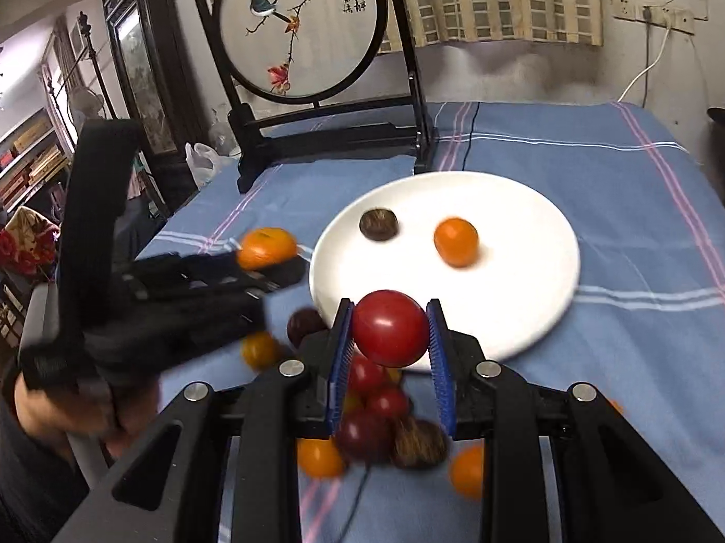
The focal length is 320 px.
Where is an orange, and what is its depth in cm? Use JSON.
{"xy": [457, 237], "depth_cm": 28.6}
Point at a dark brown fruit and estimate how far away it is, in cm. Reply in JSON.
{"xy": [378, 223], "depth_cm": 35.1}
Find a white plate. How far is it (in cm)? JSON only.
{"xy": [520, 285], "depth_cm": 27.2}
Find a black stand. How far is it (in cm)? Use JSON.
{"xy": [260, 150], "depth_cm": 58.4}
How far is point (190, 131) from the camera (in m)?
1.347
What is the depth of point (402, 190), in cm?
39.4
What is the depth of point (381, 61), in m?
1.068
